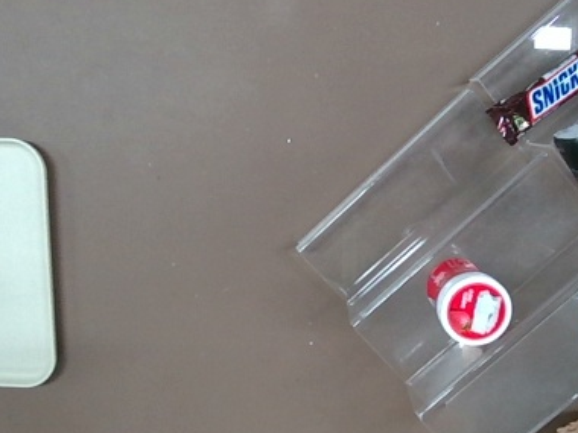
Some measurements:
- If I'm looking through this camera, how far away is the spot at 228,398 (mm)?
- 641 mm
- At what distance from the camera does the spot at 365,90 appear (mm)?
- 586 mm
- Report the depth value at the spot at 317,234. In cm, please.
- 59.9 cm
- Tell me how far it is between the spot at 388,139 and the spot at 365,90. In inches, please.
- 2.0 in
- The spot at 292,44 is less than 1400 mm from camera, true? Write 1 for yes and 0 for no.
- 1
